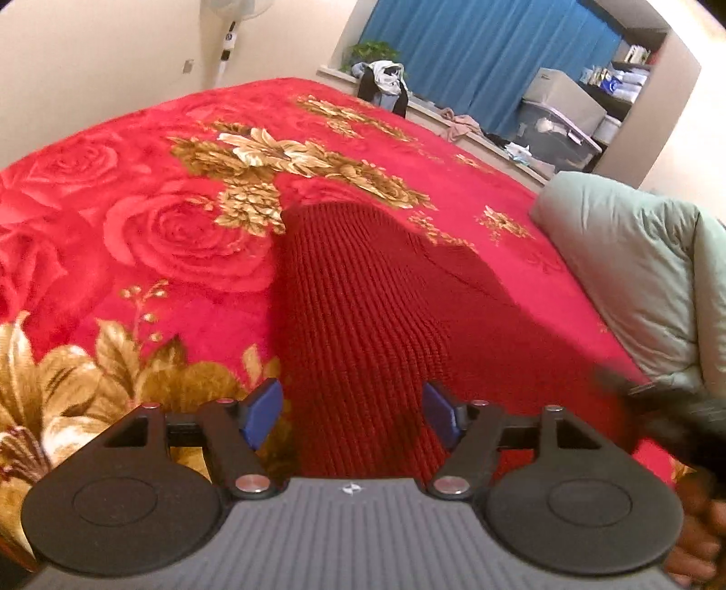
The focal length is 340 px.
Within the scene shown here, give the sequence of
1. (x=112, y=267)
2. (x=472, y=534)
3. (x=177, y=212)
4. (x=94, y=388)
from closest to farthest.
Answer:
(x=472, y=534) → (x=94, y=388) → (x=112, y=267) → (x=177, y=212)

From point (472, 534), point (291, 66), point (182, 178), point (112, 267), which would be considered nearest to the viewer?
point (472, 534)

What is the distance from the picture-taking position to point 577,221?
826 millimetres

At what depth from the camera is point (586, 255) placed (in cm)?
78.6

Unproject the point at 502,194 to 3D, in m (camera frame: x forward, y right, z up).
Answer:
(1.122, 0.550, 0.405)

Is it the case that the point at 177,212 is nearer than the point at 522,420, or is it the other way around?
the point at 522,420

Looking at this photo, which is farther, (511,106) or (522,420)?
(511,106)

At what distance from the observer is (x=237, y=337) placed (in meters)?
0.264

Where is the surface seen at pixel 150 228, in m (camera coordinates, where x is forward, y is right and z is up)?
(0.307, -0.216, 0.081)

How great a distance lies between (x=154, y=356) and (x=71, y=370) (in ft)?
0.233

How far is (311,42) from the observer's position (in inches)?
61.54

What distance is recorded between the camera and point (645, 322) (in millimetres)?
614

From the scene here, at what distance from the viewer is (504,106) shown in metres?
2.105

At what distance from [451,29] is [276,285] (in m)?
2.637

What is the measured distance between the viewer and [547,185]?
996mm

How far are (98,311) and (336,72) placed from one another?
6.686 ft

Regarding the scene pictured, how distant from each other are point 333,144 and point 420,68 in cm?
203.5

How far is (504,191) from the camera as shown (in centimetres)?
117.9

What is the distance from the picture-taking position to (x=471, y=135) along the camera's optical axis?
5.999 feet

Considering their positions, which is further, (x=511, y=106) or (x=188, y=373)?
(x=511, y=106)

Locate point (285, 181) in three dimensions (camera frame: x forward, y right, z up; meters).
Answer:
(0.498, -0.108, 0.191)

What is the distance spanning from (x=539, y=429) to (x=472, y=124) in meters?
2.247

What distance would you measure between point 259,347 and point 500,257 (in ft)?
1.816
